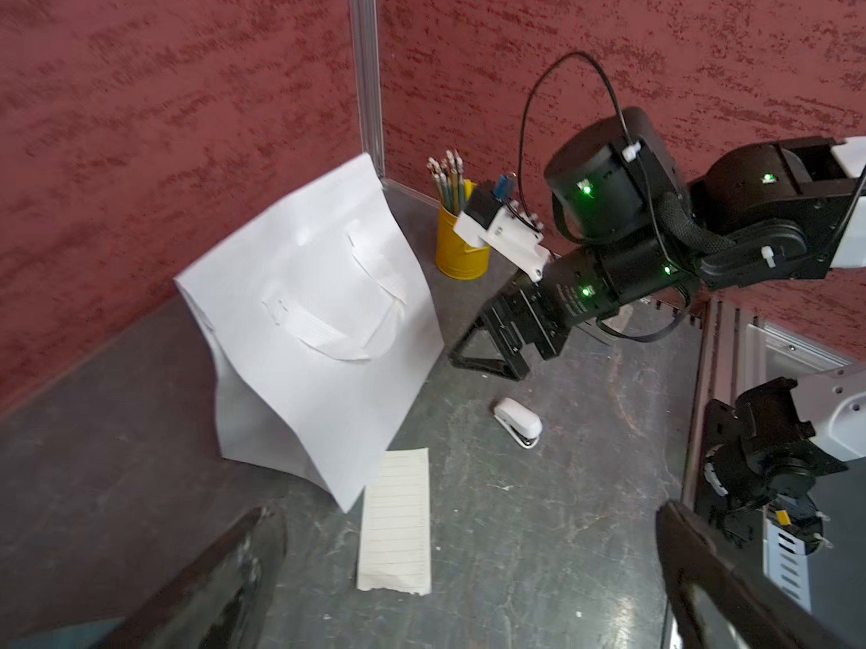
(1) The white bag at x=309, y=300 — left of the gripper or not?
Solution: Yep
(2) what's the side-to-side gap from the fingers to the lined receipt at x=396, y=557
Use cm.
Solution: left by 7.0
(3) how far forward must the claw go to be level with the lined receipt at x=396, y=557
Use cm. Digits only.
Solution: 17.5
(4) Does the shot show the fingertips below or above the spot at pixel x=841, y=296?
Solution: Below
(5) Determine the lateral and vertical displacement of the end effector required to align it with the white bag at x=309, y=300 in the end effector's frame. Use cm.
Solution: left by 14.1, then down by 6.3
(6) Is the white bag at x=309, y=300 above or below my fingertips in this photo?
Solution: Above
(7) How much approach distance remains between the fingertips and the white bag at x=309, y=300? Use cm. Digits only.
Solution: 24.8
